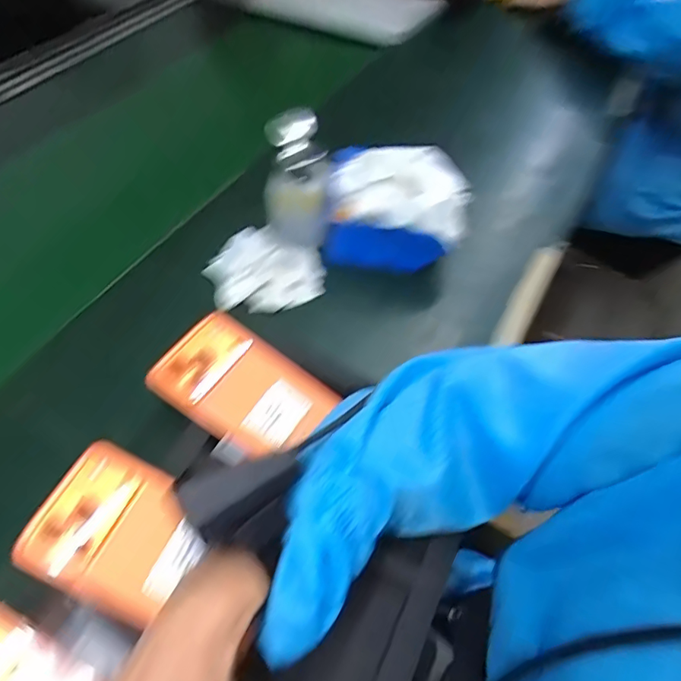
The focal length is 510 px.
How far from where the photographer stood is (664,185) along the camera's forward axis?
2.764 feet

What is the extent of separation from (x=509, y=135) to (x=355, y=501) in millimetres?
997

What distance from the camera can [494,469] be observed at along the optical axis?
12.11 inches

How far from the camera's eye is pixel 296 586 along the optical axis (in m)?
0.264

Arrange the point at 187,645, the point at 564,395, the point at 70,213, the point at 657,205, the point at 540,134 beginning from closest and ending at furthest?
the point at 187,645, the point at 564,395, the point at 70,213, the point at 657,205, the point at 540,134

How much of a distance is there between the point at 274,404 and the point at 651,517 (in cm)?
26.0

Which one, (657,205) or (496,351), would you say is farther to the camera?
(657,205)

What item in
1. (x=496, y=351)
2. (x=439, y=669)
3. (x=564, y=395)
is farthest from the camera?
(x=439, y=669)

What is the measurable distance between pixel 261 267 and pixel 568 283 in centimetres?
115.4

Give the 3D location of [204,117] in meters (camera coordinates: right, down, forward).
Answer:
(-0.217, -0.356, 0.810)

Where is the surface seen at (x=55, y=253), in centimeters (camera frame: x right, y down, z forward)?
(-42.1, -12.8, 74.8)

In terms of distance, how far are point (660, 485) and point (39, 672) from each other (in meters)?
0.351

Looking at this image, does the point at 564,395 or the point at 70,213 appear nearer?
the point at 564,395

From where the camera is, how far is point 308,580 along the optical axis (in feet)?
0.868

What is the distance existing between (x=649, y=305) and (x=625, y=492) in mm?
1333

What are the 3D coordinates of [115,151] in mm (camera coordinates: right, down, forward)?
(-303, -254, 683)

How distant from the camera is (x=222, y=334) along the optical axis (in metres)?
0.426

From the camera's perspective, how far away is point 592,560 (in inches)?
10.27

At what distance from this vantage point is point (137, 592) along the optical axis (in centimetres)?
33.0

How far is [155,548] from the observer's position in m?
0.347

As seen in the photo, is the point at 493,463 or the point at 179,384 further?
the point at 179,384

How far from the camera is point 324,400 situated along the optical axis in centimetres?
42.2

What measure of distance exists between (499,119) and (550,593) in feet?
3.222
